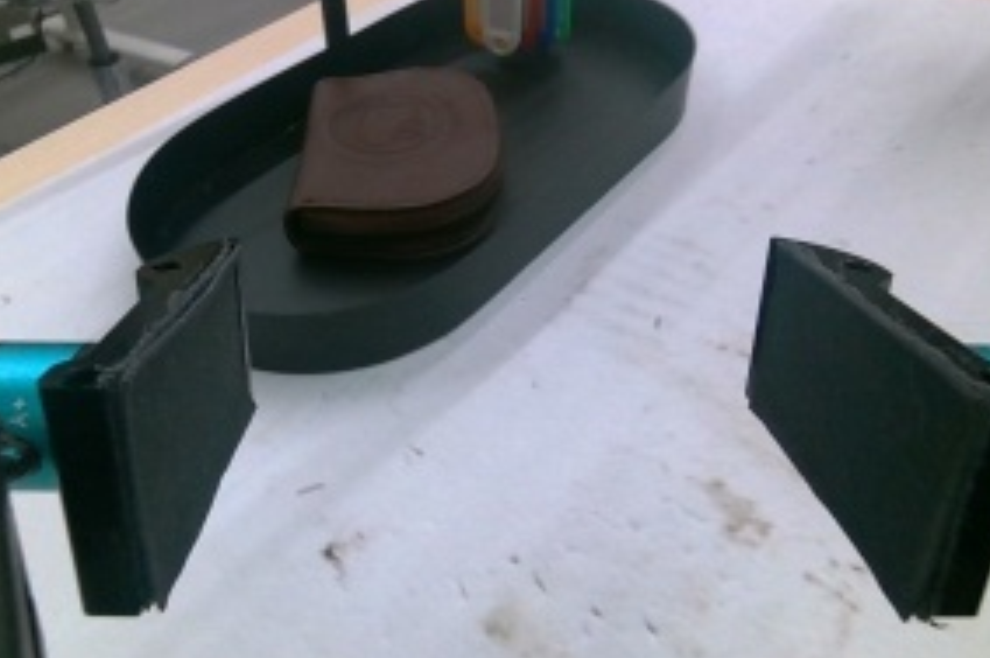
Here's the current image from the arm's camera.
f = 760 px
For the brown leather pouch to end up at the black oval tray located at x=589, y=103, does it shift right or left?
Answer:
right
Looking at this image, is the brown leather pouch narrow enough for a gripper whose fingers open to 0.05 meters? True or false?
Answer:
false
